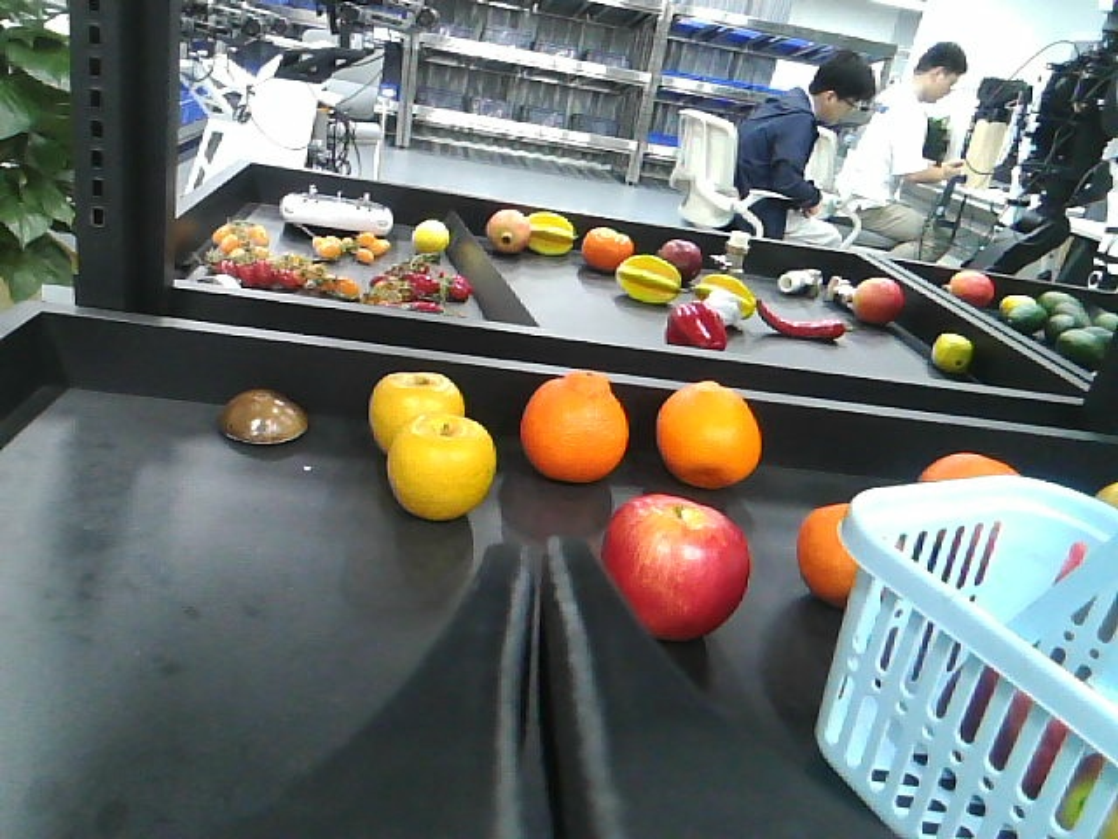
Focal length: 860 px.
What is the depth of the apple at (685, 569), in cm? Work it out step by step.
Physical size ≈ 9.6 cm
Endpoints: (637, 496), (722, 623)
Apparent size = √((722 − 637)² + (623 − 496)²) = 153 px
Depth = focal length × physical size ÷ apparent size = 860 × 9.6 ÷ 153 = 54.0 cm
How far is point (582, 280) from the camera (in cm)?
142.5
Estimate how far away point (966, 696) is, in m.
0.398
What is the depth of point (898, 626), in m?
0.430
